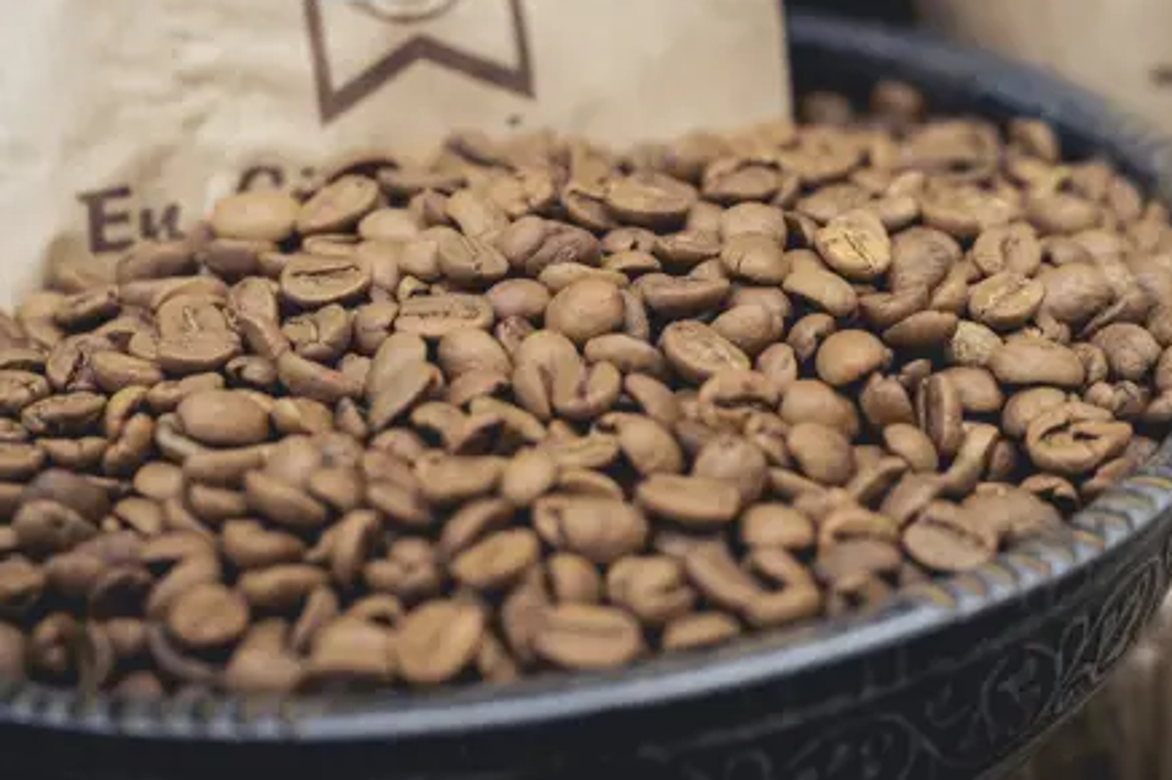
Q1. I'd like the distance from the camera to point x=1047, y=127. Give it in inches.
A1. The depth is 13.6 inches.

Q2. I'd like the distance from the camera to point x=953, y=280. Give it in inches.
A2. The depth is 11.6 inches.

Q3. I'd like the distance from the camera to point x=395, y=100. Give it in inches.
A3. The depth is 13.4 inches.

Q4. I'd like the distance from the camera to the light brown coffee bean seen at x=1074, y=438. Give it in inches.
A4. The depth is 11.0 inches.

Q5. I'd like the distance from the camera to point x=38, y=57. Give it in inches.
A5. The depth is 12.8 inches.

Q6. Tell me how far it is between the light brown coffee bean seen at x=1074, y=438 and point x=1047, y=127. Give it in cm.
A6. Somewhere around 7.7 centimeters.

